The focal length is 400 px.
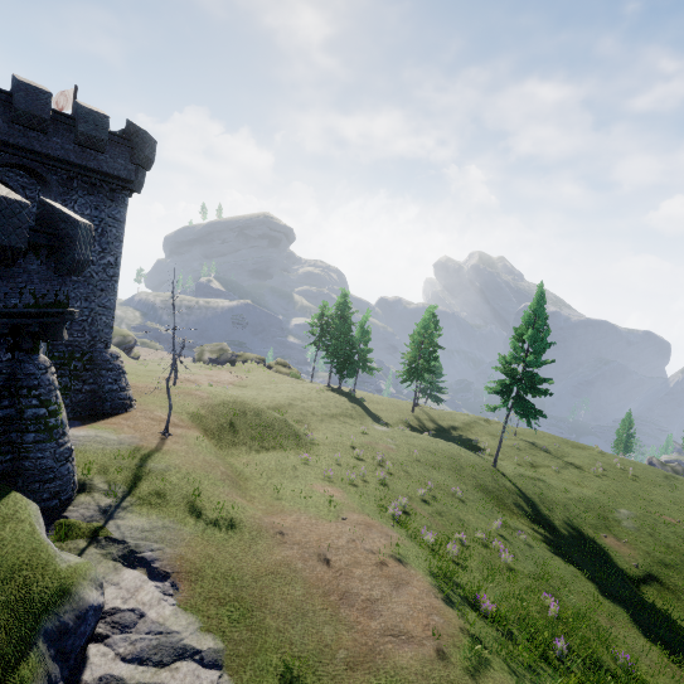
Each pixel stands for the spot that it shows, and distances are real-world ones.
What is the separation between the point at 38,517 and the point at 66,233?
8550 mm

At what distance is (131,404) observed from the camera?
899 inches

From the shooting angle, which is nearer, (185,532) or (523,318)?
(185,532)

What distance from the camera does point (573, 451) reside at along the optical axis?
46.3m

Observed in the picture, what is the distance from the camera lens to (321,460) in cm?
2576

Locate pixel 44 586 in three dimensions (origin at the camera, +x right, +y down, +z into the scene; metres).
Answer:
(-6.98, 5.73, 9.30)

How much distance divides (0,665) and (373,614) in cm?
899

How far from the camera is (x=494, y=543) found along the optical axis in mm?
21541

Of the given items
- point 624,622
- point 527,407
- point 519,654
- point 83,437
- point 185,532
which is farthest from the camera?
point 527,407

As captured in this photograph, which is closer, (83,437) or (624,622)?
(83,437)

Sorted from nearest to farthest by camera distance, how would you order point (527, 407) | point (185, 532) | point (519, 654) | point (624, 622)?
point (519, 654)
point (185, 532)
point (624, 622)
point (527, 407)

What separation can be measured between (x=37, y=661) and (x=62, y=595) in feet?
4.16

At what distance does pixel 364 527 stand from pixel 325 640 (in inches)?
234

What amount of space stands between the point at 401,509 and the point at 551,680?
10.8 metres

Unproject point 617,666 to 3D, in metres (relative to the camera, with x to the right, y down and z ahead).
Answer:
(10.59, 12.52, 16.45)

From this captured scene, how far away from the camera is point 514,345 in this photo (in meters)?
32.3

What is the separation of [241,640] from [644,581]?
25896 millimetres

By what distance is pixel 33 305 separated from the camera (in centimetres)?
1206

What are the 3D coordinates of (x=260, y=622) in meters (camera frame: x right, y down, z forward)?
(-2.33, 7.89, 11.47)

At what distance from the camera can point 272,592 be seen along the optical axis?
40.9 ft

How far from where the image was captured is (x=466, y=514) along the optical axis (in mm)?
24306

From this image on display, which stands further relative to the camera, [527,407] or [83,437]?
[527,407]

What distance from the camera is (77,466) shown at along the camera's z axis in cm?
1558
